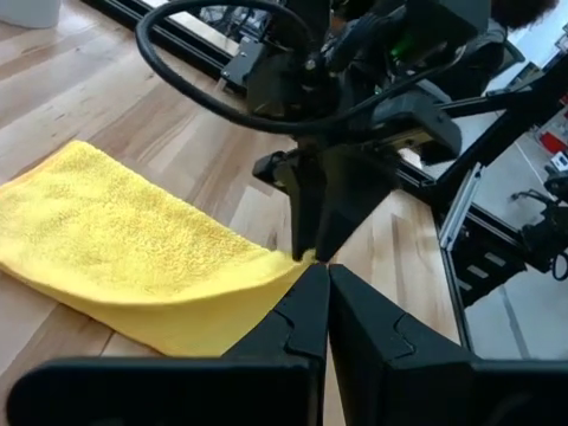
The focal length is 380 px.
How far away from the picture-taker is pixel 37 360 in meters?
0.243

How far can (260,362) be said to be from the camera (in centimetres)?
3.5

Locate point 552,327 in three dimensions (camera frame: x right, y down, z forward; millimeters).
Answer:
(1831, 780, 2515)

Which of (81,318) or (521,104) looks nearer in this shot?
(81,318)

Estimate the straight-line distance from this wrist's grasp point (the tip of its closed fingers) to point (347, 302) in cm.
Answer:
3.0

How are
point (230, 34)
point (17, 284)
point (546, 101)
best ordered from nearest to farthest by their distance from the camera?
point (17, 284) < point (546, 101) < point (230, 34)

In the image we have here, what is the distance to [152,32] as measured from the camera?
57.8cm

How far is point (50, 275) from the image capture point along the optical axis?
0.282m

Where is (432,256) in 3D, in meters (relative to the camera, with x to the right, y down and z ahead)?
(0.222, 0.065, 0.563)

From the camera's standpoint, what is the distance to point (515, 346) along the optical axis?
215.9 centimetres

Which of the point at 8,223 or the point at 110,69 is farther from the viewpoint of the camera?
the point at 110,69

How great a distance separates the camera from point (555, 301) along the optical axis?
279.5 cm

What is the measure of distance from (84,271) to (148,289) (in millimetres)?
49

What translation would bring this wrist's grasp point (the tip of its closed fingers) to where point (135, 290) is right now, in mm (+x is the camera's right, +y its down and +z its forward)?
(-131, 41, 195)

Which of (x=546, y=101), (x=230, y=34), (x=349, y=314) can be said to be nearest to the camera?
(x=349, y=314)

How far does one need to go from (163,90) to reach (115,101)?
0.080 meters

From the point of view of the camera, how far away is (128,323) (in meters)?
0.284

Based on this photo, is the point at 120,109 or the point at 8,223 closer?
the point at 8,223

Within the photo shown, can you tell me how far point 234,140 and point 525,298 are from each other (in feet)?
9.267

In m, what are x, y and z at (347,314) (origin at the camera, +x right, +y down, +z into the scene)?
(0.013, 0.021, 0.077)

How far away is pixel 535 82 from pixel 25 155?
62.2 cm

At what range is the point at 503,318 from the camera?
2308 mm

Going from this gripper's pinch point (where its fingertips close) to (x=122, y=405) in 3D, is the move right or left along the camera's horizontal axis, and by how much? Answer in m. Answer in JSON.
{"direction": "left", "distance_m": 0.029}

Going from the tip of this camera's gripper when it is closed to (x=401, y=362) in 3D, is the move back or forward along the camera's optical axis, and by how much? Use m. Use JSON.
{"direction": "back", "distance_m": 0.054}

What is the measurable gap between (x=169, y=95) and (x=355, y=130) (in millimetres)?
340

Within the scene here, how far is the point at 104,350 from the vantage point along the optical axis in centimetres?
26.5

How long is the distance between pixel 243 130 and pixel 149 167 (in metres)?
0.172
